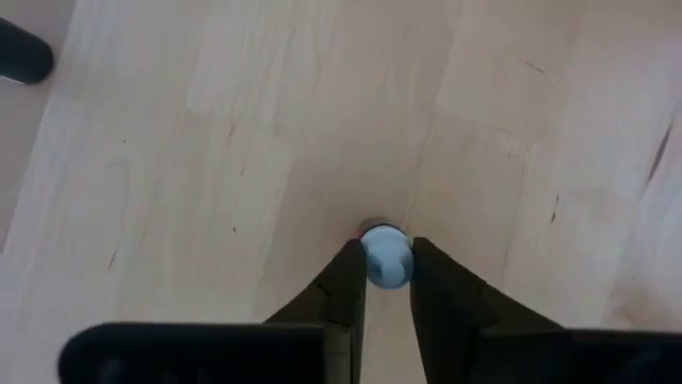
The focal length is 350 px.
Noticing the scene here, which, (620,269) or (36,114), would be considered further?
(620,269)

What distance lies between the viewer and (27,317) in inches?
5.23

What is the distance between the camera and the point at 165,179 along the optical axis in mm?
139

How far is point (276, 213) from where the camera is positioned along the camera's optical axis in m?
0.143

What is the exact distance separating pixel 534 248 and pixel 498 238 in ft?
0.056

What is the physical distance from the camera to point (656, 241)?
0.159m

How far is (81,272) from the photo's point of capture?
135 mm

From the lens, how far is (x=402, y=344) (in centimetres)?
14.6

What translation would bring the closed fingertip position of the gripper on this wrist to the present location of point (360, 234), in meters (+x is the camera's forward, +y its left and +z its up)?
(0.037, 0.003, 0.002)

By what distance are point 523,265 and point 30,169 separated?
0.207 metres

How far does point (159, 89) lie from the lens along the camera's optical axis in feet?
0.453

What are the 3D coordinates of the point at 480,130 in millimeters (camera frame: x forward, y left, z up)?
(152, -60, 28)

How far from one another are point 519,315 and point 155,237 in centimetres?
13.2

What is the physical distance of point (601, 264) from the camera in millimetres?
156

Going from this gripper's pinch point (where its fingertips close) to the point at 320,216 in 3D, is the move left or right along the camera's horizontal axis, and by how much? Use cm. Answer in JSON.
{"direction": "left", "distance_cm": 2.0}

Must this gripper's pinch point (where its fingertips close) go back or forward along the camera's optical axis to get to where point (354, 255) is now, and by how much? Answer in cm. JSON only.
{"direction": "back", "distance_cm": 1.8}

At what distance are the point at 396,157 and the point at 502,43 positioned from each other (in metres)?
0.070

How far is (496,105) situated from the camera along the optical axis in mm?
152

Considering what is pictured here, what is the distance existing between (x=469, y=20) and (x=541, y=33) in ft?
0.111

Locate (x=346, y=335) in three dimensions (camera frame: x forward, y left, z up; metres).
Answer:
(0.057, 0.000, -0.023)

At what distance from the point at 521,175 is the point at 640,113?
64 mm

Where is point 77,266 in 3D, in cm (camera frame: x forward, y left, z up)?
(13.5, 10.5, -2.8)

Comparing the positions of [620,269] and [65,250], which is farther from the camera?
[620,269]

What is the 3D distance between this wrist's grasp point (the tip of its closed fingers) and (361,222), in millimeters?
38
